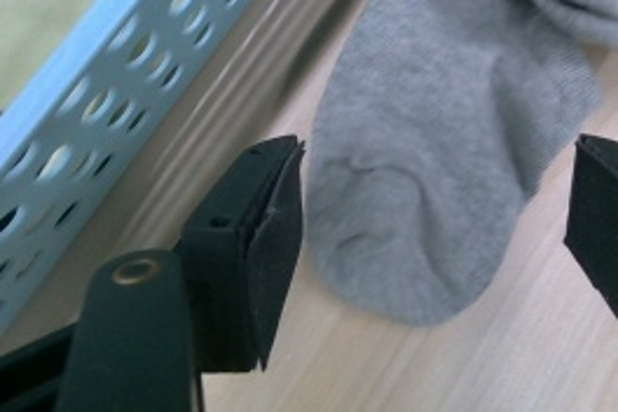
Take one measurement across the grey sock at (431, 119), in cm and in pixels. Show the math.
Real size ≈ 7.4 cm
Edge pixels: (338, 64), (537, 182)
Size in pixels = √((537 - 338)² + (182 - 64)²) = 231 px
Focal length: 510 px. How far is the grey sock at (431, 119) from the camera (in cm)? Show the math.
Depth = focal length × real size / size in pixels = 510 × 7.4 / 231 = 16.3 cm
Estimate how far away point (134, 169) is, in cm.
15.9
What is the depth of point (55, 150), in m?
0.100
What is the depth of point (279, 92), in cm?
17.0
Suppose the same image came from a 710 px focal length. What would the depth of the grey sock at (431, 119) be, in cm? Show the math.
Depth = focal length × real size / size in pixels = 710 × 7.4 / 231 = 22.7 cm
